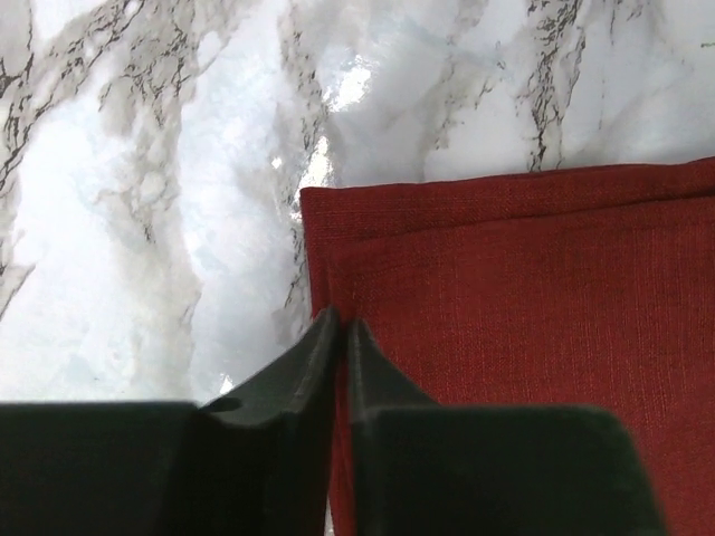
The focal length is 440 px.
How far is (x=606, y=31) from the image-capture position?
7.13 inches

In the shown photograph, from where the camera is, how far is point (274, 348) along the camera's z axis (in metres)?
0.16

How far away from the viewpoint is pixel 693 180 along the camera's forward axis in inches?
6.73

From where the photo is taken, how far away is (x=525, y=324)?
0.581ft

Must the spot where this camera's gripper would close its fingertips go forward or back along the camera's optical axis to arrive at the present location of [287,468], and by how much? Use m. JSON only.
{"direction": "back", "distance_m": 0.098}

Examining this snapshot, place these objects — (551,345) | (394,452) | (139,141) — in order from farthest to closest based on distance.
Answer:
(551,345) > (139,141) > (394,452)

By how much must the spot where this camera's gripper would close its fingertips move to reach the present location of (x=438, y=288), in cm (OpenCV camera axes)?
(3.7, -1.3, 2.4)

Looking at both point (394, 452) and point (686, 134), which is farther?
point (686, 134)

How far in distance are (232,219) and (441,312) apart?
88 mm

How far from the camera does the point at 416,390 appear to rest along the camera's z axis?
84mm

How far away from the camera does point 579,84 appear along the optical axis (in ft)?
0.59

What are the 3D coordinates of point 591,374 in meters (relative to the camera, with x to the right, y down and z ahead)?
(0.096, 0.042, 0.181)

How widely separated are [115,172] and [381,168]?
0.10 m

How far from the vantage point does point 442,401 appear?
0.18 m

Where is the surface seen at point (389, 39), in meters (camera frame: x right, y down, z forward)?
(0.011, -0.090, 0.167)

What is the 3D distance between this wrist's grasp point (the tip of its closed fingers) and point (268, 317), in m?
0.03

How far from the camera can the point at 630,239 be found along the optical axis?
173 millimetres

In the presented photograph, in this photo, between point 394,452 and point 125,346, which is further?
point 125,346

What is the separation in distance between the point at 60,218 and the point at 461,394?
0.539 ft

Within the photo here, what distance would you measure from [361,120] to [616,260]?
0.12 m

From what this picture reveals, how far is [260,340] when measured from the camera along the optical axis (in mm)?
164

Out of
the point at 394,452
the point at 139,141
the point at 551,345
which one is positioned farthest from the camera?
the point at 551,345

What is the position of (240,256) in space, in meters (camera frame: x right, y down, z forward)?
(-0.044, -0.006, 0.161)

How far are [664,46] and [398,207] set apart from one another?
0.14 meters

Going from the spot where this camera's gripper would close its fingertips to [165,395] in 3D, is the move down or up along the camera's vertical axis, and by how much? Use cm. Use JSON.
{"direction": "down", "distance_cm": 2.6}

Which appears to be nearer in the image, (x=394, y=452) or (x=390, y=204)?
(x=394, y=452)

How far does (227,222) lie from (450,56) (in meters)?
0.11
